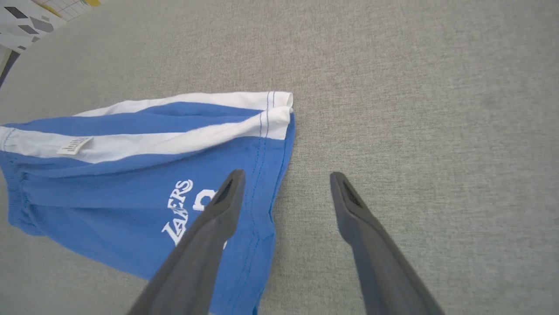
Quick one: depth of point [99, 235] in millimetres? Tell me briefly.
From the lens, point [99, 235] is about 183 millimeters away.
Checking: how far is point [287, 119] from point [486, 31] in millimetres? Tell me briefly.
Taking depth into account, point [287, 119] and point [486, 31] are 155 millimeters apart.
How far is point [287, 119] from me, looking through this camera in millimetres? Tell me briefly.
Seen from the camera, point [287, 119] lies at a depth of 156 millimeters.
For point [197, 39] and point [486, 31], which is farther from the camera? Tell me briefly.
Of point [197, 39] and point [486, 31], the one sitting further away is point [197, 39].
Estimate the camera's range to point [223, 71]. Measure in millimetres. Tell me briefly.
Point [223, 71] sits 204 millimeters from the camera.
